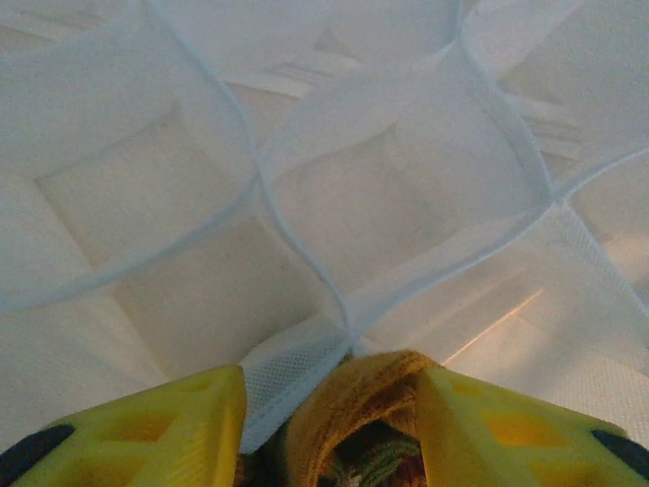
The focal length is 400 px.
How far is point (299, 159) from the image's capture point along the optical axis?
7.72 inches

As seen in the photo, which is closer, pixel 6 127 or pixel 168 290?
pixel 6 127

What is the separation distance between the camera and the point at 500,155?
161 mm

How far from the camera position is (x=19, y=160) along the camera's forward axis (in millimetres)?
173

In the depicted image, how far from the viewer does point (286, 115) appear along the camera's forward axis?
195 mm

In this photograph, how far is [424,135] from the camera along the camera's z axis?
18.7cm

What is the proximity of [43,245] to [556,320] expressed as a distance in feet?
0.854

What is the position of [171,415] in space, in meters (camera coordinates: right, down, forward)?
(-0.027, 0.031, 0.070)

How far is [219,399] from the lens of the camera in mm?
74

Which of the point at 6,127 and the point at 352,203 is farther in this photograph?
the point at 352,203

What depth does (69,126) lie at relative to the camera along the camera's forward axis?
162mm

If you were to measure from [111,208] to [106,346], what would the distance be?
0.212 feet

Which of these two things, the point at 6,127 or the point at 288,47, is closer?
the point at 6,127

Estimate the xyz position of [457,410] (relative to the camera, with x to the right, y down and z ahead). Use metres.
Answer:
(0.023, 0.029, 0.069)

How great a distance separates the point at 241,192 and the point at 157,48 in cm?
7.3

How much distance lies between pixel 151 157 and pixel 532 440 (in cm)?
18.4

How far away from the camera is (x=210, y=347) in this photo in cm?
19.0
